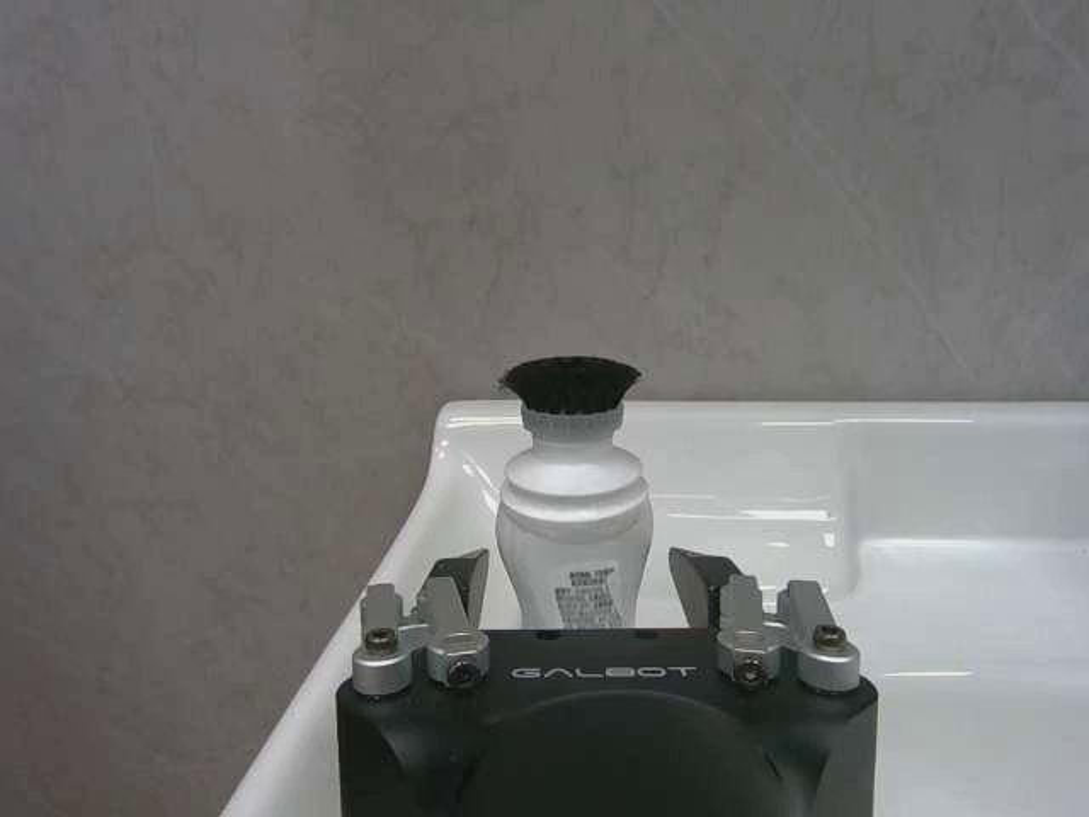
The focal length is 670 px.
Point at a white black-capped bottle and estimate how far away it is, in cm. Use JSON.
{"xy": [572, 523], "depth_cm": 16.1}
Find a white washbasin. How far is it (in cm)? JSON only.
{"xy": [936, 518], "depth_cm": 33.4}
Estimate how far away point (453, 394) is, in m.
0.378
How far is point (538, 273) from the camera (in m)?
0.344
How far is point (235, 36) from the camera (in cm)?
32.0
